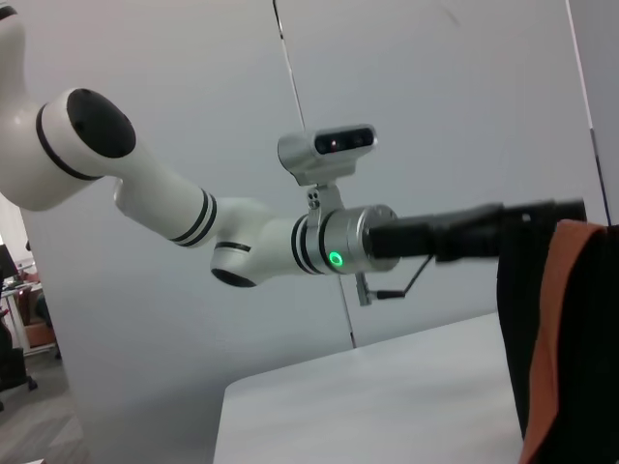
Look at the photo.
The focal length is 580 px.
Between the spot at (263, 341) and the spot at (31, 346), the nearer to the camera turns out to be the spot at (263, 341).
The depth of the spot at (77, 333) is 79.4 centimeters.
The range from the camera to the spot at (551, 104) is 80.7 centimeters.
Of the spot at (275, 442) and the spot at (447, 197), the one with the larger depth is the spot at (447, 197).
